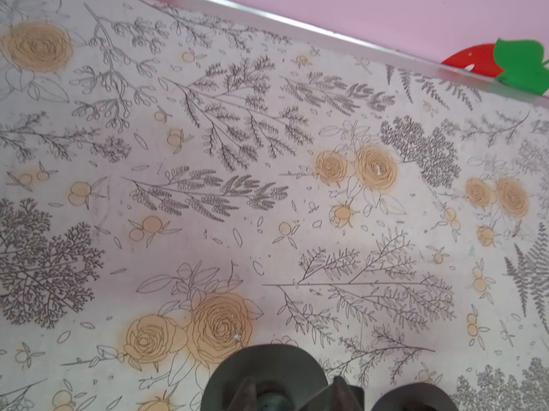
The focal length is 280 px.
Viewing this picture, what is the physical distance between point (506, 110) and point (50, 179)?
1.365 feet

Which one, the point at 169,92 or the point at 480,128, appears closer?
the point at 169,92

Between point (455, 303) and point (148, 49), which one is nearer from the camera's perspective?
point (455, 303)

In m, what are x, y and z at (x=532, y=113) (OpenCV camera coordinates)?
(0.291, -0.096, 0.303)

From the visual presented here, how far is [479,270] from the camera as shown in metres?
0.227

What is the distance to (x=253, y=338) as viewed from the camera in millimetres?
180

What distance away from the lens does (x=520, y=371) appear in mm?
204

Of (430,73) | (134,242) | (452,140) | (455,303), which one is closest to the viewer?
(134,242)

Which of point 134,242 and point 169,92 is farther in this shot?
point 169,92

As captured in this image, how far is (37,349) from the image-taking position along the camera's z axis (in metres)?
0.160

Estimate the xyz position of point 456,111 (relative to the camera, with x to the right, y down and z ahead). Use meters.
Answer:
(0.186, -0.089, 0.281)

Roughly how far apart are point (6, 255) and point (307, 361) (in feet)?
0.624

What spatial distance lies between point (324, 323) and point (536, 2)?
1.105ft

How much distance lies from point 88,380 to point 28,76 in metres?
0.190

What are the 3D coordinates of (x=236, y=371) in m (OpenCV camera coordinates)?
(-0.023, 0.097, 0.169)

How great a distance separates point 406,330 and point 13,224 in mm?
266

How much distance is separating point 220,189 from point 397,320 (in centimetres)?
16.1

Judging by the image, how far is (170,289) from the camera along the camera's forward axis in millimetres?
182

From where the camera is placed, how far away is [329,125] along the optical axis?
245 mm

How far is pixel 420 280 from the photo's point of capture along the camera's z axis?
0.214 m

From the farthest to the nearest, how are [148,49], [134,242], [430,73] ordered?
[430,73] → [148,49] → [134,242]

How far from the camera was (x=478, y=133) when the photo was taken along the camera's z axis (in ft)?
0.910

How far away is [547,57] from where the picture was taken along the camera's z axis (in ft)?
0.999
